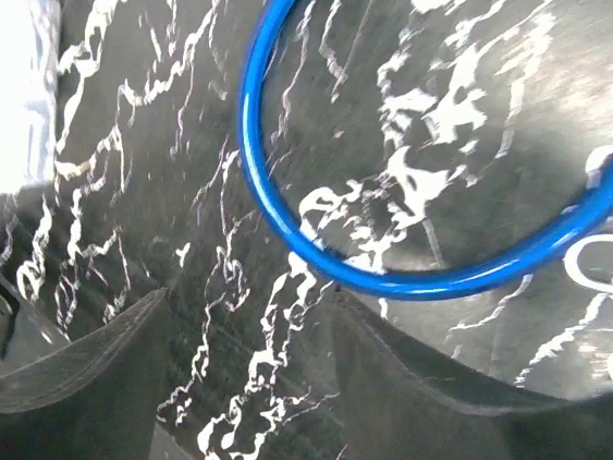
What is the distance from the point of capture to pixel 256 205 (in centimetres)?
26.5

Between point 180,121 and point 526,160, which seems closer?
point 526,160

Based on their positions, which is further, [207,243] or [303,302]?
[207,243]

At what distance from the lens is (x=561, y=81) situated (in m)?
0.198

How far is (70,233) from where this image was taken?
1.104 ft

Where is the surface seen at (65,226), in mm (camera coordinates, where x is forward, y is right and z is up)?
(337, -181, 3)

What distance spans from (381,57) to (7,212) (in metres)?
0.321

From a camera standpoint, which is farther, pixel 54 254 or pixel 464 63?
pixel 54 254

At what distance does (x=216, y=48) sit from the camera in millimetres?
258

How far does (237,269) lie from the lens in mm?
278

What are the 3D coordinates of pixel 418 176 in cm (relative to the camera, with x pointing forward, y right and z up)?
(22.7, 5.1, 2.5)

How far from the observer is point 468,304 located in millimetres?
228

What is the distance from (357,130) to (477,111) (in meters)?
0.053

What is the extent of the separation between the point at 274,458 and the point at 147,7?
28.6 cm

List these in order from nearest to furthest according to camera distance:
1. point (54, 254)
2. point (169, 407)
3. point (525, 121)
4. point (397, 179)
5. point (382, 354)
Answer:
point (382, 354) → point (525, 121) → point (397, 179) → point (169, 407) → point (54, 254)

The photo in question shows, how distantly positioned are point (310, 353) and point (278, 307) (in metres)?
0.031

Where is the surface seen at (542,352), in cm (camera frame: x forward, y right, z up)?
(21.8, 10.3, -5.4)

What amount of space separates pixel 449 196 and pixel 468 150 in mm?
22

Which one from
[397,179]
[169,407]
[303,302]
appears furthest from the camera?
[169,407]

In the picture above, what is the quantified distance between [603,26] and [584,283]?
0.100 metres

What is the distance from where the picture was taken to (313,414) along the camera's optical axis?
0.900ft

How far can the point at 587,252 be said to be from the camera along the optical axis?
0.205 metres

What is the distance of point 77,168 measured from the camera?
12.62 inches
